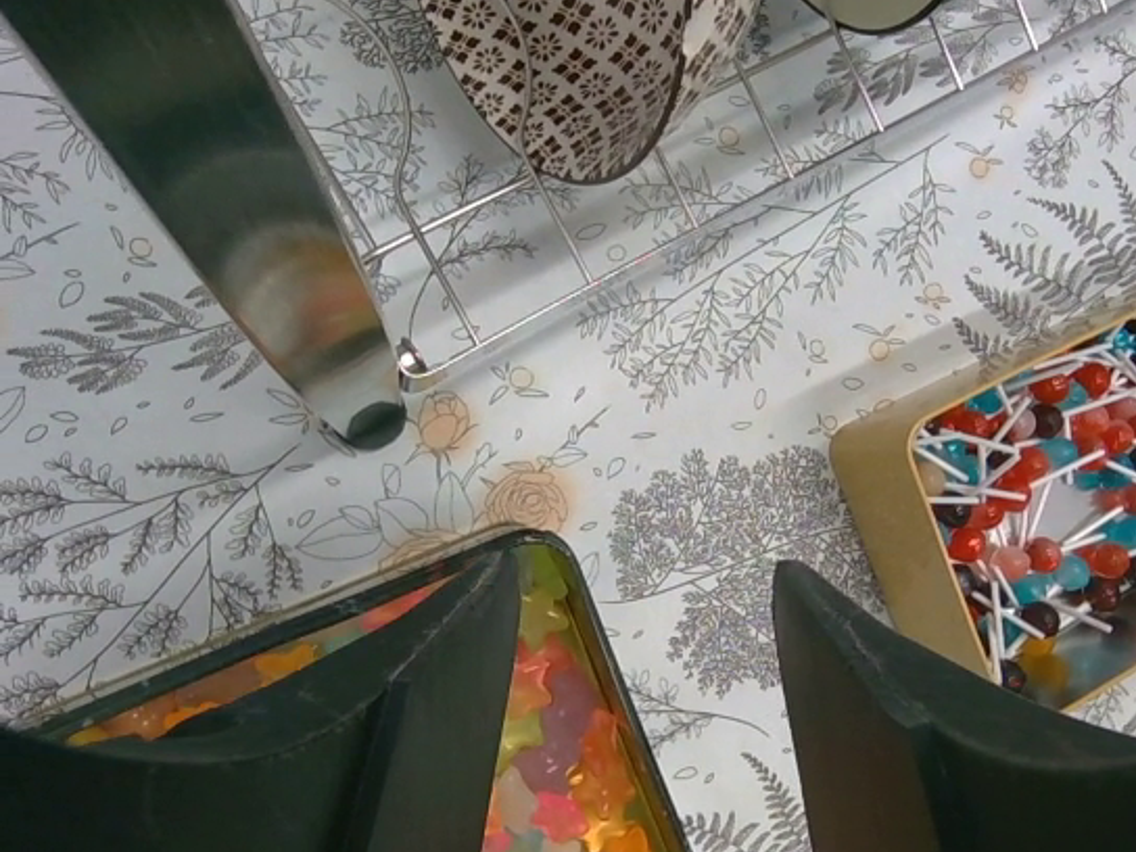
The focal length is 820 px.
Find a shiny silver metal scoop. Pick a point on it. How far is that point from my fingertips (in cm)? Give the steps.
Where the fingertips would meet: at (644, 576), depth ≈ 14.9 cm
Shiny silver metal scoop: at (147, 51), depth ≈ 7.7 cm
Forward = object depth − fingertip depth = 7.7 − 14.9 = -7.2 cm
Right of the fingertips ≈ -4.7 cm
Down from the fingertips ≈ -5.9 cm
Distance = √(forward² + right² + down²) = √((-7.2)² + (-4.7)² + (-5.9)²) = 10.4 cm
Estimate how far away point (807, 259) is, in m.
0.305
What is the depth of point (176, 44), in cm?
7.9
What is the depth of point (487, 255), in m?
0.273
